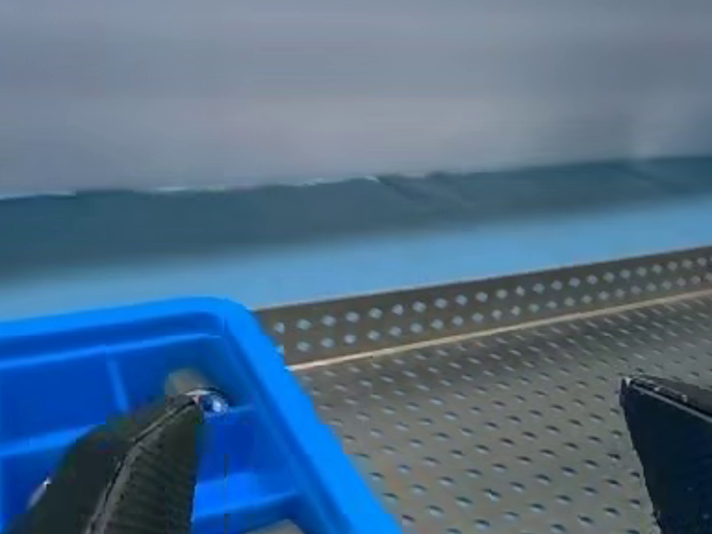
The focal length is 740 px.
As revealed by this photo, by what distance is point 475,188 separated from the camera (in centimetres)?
75.2

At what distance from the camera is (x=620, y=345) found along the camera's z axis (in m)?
0.456

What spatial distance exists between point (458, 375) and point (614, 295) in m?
0.167

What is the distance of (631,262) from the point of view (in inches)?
20.54

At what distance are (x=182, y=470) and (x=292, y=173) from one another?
634 mm

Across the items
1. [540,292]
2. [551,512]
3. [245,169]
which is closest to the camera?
[551,512]

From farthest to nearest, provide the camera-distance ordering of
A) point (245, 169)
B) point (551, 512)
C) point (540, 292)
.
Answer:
point (245, 169) → point (540, 292) → point (551, 512)

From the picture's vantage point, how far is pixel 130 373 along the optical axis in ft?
1.102

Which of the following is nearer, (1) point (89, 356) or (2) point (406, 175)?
(1) point (89, 356)

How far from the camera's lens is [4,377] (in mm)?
305

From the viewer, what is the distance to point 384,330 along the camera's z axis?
0.439 meters

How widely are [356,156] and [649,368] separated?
388 mm

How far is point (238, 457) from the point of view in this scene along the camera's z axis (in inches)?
12.47

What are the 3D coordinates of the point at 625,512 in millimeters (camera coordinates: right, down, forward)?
(119, 108, 316)

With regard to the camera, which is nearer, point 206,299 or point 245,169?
point 206,299

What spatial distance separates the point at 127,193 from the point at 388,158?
26.1cm

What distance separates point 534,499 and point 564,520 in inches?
0.62

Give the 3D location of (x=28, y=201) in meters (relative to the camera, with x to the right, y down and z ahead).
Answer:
(-0.277, -0.055, 0.616)

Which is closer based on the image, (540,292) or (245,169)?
(540,292)

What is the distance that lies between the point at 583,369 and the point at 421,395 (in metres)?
0.105

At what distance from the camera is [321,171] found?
0.729 meters

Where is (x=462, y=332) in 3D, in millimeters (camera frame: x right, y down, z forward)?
(66, 42, 456)

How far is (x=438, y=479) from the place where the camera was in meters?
0.324
